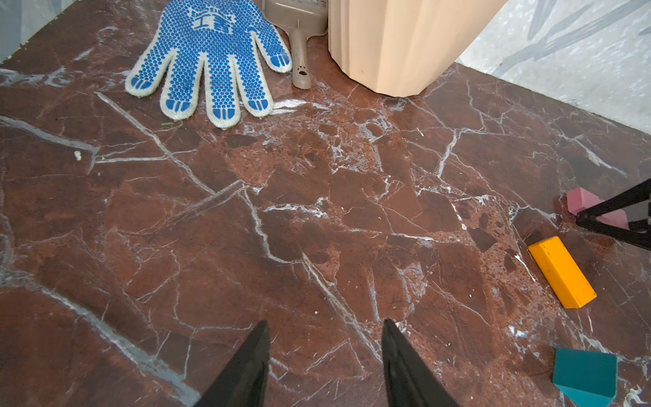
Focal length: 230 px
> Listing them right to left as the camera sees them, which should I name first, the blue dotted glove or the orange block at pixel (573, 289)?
The orange block.
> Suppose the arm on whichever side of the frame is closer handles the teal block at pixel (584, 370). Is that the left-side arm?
No.
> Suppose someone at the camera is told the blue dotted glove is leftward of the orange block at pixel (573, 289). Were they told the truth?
Yes.
